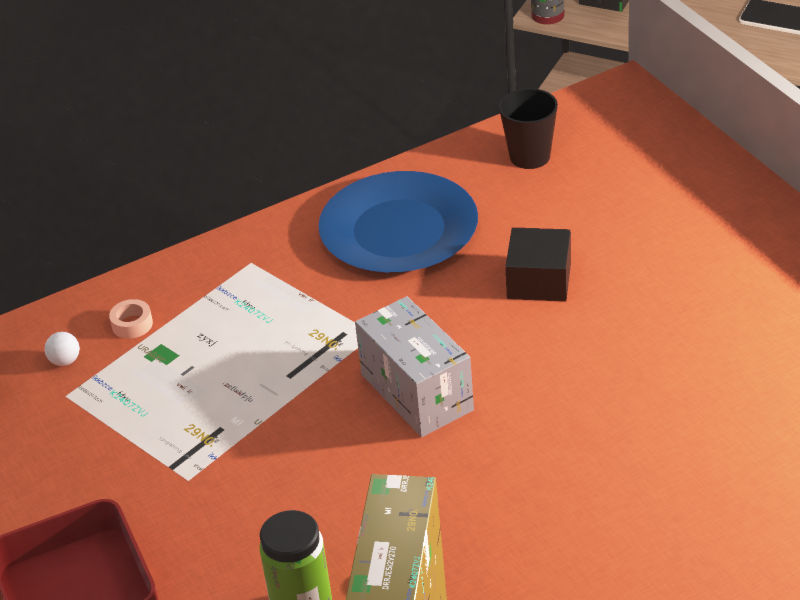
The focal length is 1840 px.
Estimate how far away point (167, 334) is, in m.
2.174
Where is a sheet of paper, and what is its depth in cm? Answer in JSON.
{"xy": [218, 370], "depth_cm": 212.1}
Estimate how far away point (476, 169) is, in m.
2.368
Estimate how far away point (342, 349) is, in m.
2.132
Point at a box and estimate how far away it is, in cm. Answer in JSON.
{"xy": [538, 264], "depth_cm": 213.9}
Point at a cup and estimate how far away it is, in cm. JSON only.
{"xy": [529, 126], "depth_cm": 230.2}
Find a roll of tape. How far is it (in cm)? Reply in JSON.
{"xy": [128, 311], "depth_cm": 219.8}
